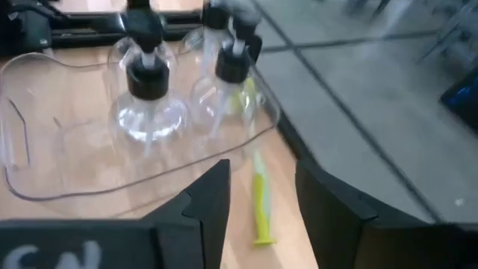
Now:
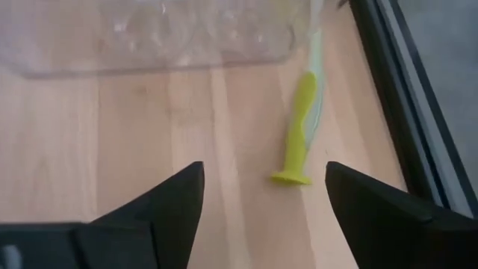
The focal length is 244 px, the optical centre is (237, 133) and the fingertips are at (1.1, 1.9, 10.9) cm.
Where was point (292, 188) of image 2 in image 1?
[267, 247]
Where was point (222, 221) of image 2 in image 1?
out of view
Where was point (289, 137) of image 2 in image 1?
[256, 218]
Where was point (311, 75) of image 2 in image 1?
[259, 175]
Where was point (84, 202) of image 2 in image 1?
out of view
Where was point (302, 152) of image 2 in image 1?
[266, 225]
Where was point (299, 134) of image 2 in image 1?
[261, 216]
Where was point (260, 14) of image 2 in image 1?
[219, 144]
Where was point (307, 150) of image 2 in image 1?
[269, 221]
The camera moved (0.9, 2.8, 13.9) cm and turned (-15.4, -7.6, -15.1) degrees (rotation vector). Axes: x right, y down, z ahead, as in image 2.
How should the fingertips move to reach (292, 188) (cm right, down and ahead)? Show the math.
In image 1: (267, 247)
Lens distortion: small
Without the rotation = (267, 247) rotated by (15.4, 7.6, 15.1) degrees = (276, 184)
Parallax in x = 276 - 292 = -16 px
Pixels from centre = 276 - 237 = 39 px
Depth = (focal length · move right - pixels from centre · move ahead) / parallax = (244 · 0.9 - 39 · 13.9) / (-16) = (219.6 - 542.1) / (-16) = -322.5 / (-16) = 20.2 cm
Right of the camera = (x - centre x) · depth / focal length = (292 - 237) · 20.2 / 244 = 4.6 cm
Down from the camera = (y - centre y) · depth / focal length = (188 - 133) · 20.2 / 244 = 4.6 cm
Offset = (right, down, depth) - fingertips = (4.6, 4.6, 20.2) - (1.1, 1.9, 10.9) = (3.5, 2.7, 9.3) cm
Between the fingers? no
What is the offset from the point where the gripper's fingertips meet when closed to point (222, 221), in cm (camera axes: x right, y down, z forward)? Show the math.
In image 1: out of view, so can't triangulate
Depth ≈ 17.5 cm
Right of the camera = (x - centre x) · depth / focal length = (222 - 237) · 17.5 / 244 = -1.1 cm
Down from the camera = (y - centre y) · depth / focal length = (221 - 133) · 17.5 / 244 = 6.3 cm
Offset = (right, down, depth) - fingertips = (-1.1, 6.3, 17.5) - (1.1, 1.9, 10.9) = (-2.2, 4.4, 6.6) cm
Between the fingers? no
